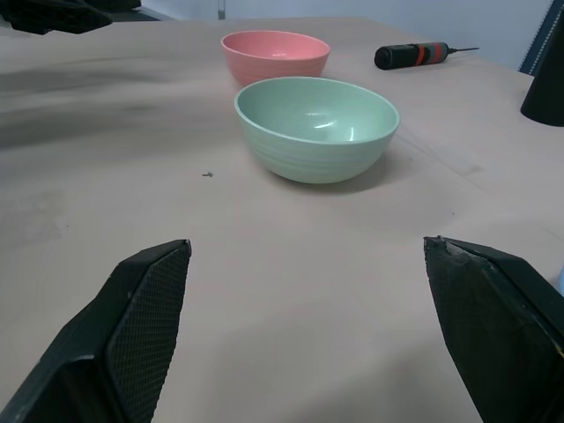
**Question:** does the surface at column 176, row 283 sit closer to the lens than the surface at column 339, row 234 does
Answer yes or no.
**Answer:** yes

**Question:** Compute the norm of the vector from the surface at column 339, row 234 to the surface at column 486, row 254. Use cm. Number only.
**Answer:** 16.9

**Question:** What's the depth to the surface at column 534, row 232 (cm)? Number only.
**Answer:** 26.5

